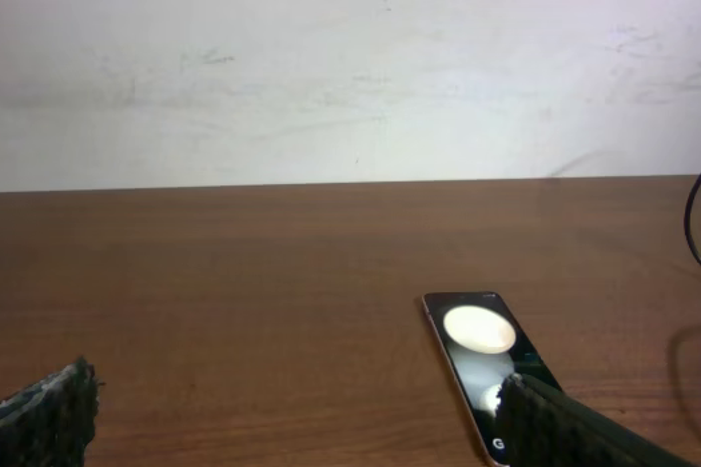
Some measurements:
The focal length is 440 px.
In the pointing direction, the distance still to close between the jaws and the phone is 0.192 m.
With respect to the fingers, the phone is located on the right.
